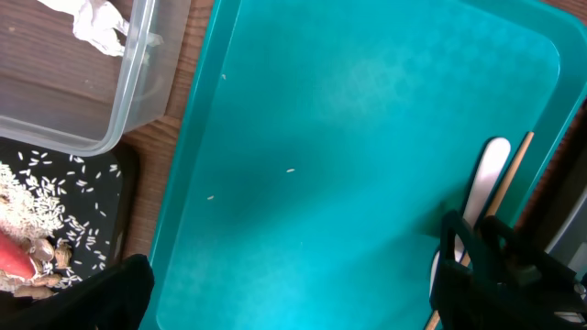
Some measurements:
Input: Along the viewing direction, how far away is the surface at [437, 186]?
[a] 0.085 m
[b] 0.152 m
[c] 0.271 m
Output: c
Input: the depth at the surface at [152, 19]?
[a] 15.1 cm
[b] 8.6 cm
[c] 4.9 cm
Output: a
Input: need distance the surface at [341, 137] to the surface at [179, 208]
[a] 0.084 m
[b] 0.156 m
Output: b
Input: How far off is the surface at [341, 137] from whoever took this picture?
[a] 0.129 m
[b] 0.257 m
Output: b
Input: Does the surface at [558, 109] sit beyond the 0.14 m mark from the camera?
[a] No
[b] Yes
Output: b
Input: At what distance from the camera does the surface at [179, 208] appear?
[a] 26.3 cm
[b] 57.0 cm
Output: a
